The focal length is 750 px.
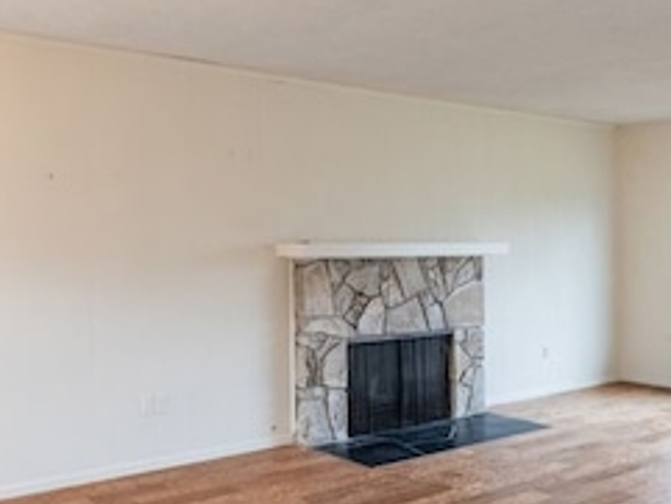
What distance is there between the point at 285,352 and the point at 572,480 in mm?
1885

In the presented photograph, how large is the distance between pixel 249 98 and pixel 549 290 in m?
3.77

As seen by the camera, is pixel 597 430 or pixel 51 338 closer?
pixel 51 338

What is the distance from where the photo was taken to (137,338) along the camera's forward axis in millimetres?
4483

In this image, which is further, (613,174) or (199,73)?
(613,174)

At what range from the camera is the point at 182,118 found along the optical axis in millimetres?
4702

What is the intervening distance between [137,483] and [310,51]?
110 inches

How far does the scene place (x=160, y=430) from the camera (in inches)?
181

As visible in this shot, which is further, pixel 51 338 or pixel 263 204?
pixel 263 204

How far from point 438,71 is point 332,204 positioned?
3.90 feet

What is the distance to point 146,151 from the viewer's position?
14.8ft

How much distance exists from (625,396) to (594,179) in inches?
82.4

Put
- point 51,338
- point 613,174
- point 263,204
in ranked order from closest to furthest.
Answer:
1. point 51,338
2. point 263,204
3. point 613,174

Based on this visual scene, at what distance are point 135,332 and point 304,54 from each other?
2.03 m

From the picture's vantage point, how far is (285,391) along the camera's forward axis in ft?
17.4

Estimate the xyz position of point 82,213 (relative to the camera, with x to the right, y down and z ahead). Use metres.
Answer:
(-1.51, -0.23, 4.20)

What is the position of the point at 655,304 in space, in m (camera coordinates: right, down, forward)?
(2.93, 0.49, 8.02)

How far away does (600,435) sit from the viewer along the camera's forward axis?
5.93 meters

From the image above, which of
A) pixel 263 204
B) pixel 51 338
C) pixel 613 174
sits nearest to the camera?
pixel 51 338

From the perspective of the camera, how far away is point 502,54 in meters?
4.90

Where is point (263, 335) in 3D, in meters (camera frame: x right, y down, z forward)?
(-0.55, 0.57, 5.18)

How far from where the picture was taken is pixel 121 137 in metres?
4.38

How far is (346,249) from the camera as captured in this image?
5367 millimetres
